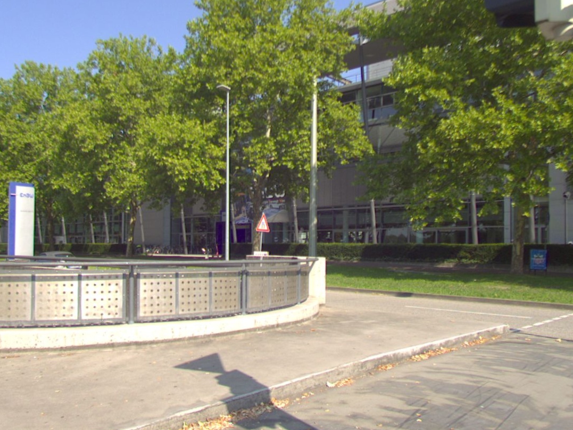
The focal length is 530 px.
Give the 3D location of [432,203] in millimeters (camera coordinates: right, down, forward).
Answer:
(5442, -407, 20765)

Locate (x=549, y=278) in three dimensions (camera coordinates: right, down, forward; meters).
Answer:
(10.97, 2.60, 23.68)

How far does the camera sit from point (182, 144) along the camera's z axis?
27.6m

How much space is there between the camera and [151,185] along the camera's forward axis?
1166 inches

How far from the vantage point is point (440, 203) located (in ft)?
68.5

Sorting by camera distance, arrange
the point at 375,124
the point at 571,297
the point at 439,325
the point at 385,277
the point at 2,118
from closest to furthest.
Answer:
the point at 439,325 < the point at 571,297 < the point at 385,277 < the point at 2,118 < the point at 375,124

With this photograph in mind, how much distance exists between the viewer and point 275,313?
312 inches

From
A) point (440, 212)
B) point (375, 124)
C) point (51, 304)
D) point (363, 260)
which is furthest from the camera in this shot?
point (375, 124)

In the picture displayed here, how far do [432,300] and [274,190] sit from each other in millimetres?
24665

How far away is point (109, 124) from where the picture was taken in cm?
4118

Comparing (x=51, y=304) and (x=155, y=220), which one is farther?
(x=155, y=220)

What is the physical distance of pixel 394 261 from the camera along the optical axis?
3435cm

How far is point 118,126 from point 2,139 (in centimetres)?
1676

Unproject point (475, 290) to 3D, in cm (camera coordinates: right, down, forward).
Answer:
(622, 248, 1843)

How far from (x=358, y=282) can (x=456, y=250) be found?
40.8 feet

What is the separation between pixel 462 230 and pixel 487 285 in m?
25.6

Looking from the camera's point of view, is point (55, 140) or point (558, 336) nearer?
point (558, 336)

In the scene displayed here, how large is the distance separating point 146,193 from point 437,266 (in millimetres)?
17724

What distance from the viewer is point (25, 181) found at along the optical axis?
43.0 m

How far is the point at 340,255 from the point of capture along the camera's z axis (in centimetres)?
3719

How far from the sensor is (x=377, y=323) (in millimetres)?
9283

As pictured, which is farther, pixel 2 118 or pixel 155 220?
pixel 155 220

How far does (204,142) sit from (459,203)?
42.5 feet
